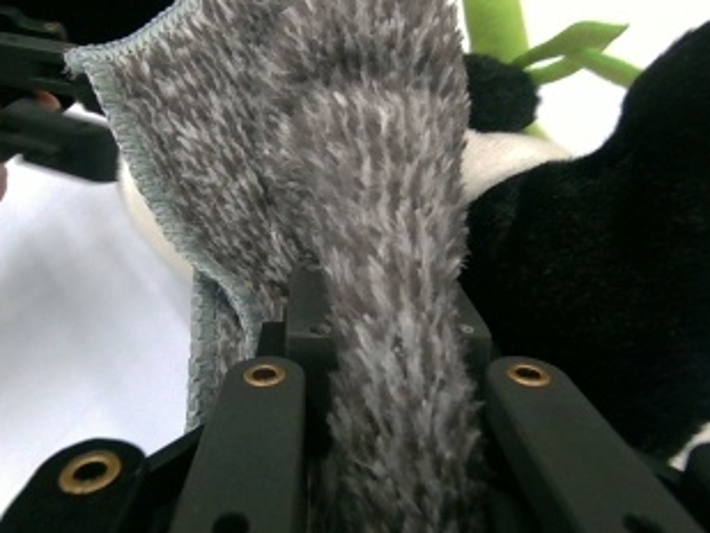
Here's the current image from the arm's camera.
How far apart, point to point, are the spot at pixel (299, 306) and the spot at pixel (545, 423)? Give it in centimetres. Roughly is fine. They're about 4 cm apart.
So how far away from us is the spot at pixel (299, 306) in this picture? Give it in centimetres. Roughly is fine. 9 cm, roughly.
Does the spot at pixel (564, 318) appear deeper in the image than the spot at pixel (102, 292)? No.
